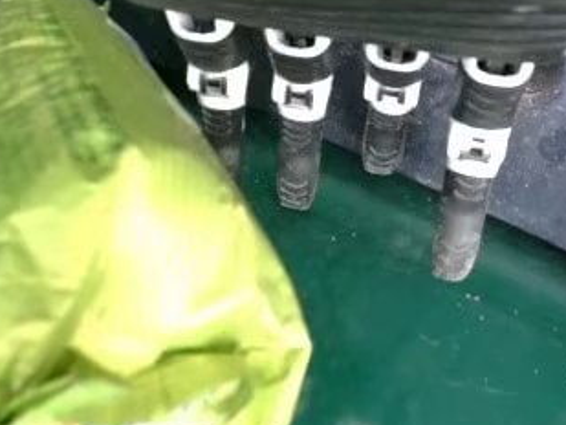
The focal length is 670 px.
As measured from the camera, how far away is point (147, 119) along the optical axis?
9.7cm

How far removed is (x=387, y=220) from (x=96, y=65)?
0.11m

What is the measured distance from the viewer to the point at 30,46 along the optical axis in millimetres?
107

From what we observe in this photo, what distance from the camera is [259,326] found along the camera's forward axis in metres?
0.10

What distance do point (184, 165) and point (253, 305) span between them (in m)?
0.02

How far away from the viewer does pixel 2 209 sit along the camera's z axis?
0.08m

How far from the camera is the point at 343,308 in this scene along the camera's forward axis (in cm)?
15.5

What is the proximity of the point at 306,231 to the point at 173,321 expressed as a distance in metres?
0.09

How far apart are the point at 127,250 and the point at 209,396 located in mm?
26

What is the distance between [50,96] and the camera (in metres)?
0.09

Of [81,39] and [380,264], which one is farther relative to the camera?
[380,264]

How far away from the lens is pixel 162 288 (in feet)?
0.29

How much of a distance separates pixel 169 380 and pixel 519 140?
12.7 centimetres

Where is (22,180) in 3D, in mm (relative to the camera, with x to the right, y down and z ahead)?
(-33, -4, 82)

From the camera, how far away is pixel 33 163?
3.29 inches

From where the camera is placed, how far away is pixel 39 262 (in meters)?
0.08

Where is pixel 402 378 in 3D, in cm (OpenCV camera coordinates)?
(2.5, 3.5, 13.9)

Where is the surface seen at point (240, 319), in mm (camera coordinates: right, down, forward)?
(-6, 15, 94)
